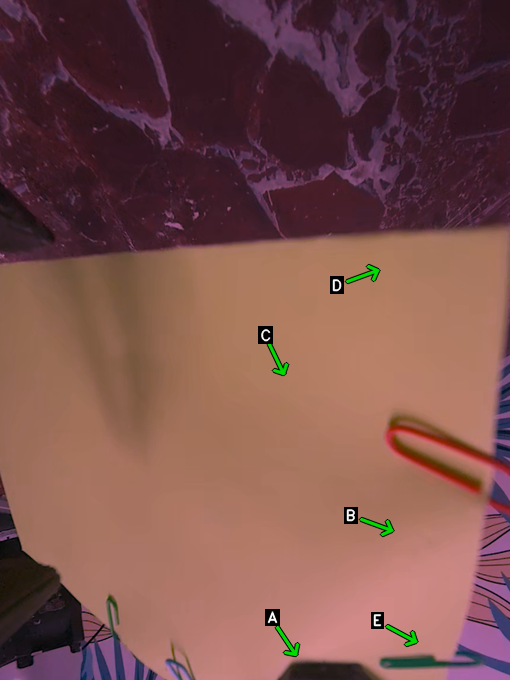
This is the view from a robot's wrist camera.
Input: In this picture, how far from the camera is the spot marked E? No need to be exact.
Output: ~75 mm
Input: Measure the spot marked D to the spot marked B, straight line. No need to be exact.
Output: ~43 mm
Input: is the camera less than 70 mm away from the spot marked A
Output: No
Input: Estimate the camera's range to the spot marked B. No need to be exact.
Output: ~63 mm
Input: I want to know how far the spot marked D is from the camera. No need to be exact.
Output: ~53 mm
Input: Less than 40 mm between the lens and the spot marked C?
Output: No
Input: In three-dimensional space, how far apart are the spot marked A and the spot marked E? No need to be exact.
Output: ~29 mm
